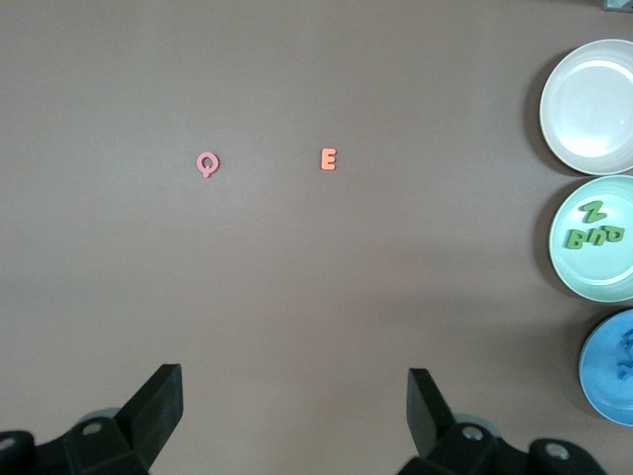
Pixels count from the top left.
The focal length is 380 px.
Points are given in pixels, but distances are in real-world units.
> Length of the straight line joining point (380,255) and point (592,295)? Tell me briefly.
Straight-line distance, point (380,255) to point (592,295): 341 mm.
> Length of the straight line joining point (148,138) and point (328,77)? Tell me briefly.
Straight-line distance, point (148,138) to point (328,77): 297 mm.
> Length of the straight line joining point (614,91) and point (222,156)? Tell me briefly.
Straight-line distance, point (614,91) to point (222,156): 616 mm.
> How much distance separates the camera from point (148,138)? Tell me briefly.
Point (148,138) lies at roughly 600 mm from the camera.
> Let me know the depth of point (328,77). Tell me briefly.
The range from the camera to point (328,77) is 592 mm.
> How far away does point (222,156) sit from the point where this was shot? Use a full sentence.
The distance from the camera to point (222,156) comes out to 603 mm.
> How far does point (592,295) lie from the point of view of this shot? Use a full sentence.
Seen from the camera, point (592,295) lies at a depth of 601 mm.
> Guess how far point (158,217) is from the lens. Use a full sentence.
From the viewpoint of this photo, point (158,217) is 611 mm away.
